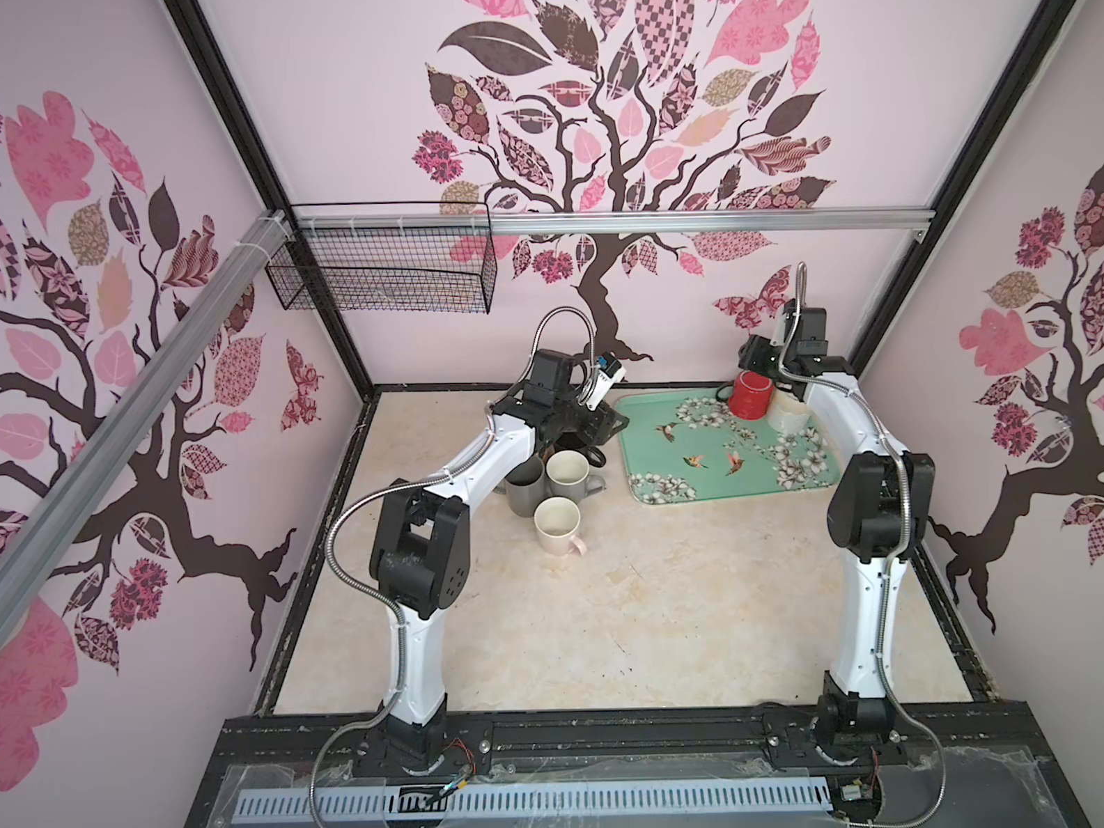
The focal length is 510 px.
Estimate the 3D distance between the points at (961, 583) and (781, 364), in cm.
55.6
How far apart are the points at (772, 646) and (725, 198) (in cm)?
80.4
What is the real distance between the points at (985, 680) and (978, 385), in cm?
50.0
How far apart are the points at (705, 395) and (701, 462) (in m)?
0.200
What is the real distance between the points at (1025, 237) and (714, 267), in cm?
49.6
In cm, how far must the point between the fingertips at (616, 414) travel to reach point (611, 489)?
19.1
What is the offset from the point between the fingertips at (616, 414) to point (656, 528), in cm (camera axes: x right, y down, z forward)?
8.2, 22.0, 6.4
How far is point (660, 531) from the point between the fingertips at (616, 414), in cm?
25.2
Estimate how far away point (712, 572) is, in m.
0.936
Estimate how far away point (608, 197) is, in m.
0.932
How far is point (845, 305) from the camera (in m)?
1.148
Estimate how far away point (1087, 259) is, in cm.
68.5
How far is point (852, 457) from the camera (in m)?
0.606
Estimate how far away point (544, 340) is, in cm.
74.3
